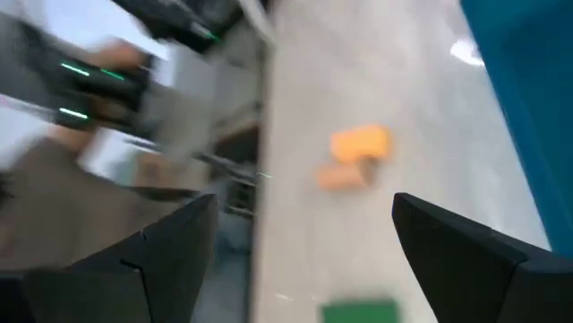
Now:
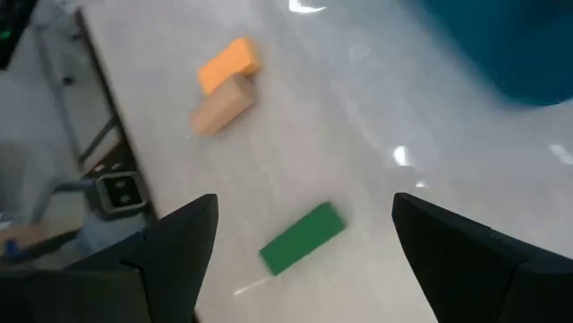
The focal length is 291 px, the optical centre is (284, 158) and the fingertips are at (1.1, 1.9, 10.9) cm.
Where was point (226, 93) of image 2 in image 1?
[348, 168]
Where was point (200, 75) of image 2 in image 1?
[333, 142]
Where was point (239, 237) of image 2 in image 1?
[312, 287]
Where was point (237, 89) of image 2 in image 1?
[357, 169]
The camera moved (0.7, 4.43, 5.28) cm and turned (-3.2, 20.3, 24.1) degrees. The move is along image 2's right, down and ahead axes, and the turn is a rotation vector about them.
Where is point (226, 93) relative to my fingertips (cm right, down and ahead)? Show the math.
In image 1: (348, 168)
Lens distortion: small
Without the rotation = (348, 168) rotated by (3.2, -20.3, -24.1) degrees = (242, 147)
Shift in y = 147 - 93 = 54 px
Pixels from centre = 147 - 158 = -11 px
Depth = (focal length · move down - pixels from centre · move ahead) / shift = (291 · 4.43 - (-11) · 5.28) / 54 = (1289.13 - (-58.08)) / 54 = 1347.21 / 54 = 24.9 cm
Right of the camera = (x - centre x) · depth / focal length = (226 - 284) · 24.9 / 291 = -5.0 cm
Down from the camera = (y - centre y) · depth / focal length = (93 - 158) · 24.9 / 291 = -5.6 cm
From the fingertips = (right, down, depth) - fingertips = (-5.0, -5.6, 24.9) - (1.1, 1.9, 10.9) = (-6.1, -7.5, 14.0) cm
Between the fingers? no
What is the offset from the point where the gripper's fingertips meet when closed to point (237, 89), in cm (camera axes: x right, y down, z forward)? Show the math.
In image 1: (357, 169)
Lens distortion: small
Without the rotation = (357, 169) rotated by (3.2, -20.3, -24.1) degrees = (250, 144)
Shift in y = 144 - 89 = 55 px
Pixels from centre = 144 - 158 = -14 px
Depth = (focal length · move down - pixels from centre · move ahead) / shift = (291 · 4.43 - (-14) · 5.28) / 55 = (1289.13 - (-73.92)) / 55 = 1363.05 / 55 = 24.8 cm
Right of the camera = (x - centre x) · depth / focal length = (237 - 284) · 24.8 / 291 = -4.0 cm
Down from the camera = (y - centre y) · depth / focal length = (89 - 158) · 24.8 / 291 = -5.9 cm
From the fingertips = (right, down, depth) - fingertips = (-4.0, -5.9, 24.8) - (1.1, 1.9, 10.9) = (-5.1, -7.8, 13.9) cm
Between the fingers? no
